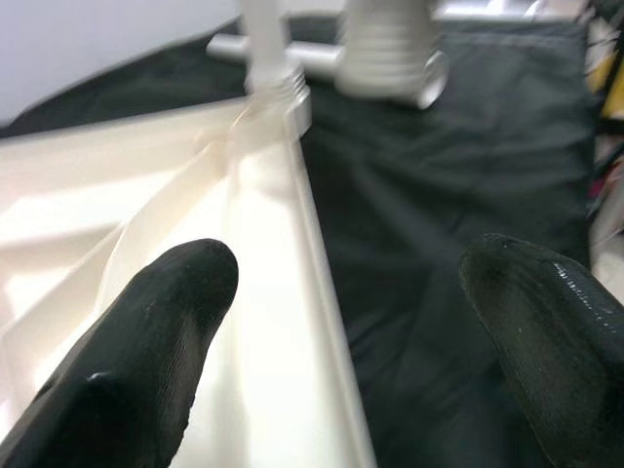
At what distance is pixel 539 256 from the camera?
0.237 feet

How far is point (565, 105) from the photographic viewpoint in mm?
348

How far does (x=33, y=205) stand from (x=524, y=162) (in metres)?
0.379

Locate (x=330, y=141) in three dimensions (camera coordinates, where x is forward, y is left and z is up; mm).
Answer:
(349, -13, 79)

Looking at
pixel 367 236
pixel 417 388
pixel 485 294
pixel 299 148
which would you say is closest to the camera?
pixel 485 294

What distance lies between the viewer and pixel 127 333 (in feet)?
0.197

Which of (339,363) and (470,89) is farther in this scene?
(470,89)

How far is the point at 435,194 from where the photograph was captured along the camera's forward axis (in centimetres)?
28.0

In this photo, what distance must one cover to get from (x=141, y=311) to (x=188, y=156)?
276 millimetres

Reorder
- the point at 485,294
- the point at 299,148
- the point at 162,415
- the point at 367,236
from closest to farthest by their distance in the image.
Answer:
the point at 162,415, the point at 485,294, the point at 367,236, the point at 299,148

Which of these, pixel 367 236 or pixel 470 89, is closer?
pixel 367 236

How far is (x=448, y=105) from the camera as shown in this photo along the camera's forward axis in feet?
1.218

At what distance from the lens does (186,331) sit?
0.070 m

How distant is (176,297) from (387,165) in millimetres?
265

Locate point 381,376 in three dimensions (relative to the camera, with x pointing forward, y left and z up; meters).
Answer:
(0.180, -0.030, -0.066)

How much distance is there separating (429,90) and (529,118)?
0.091 metres

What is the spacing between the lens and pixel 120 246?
0.233m

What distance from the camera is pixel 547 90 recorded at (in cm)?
37.2

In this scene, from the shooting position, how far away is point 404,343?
0.193 m

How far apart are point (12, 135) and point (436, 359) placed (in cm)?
47.1

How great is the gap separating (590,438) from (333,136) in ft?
1.044

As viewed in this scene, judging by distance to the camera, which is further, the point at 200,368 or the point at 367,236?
the point at 367,236

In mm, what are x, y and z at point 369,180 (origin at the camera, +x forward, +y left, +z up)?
(303, -41, 39)
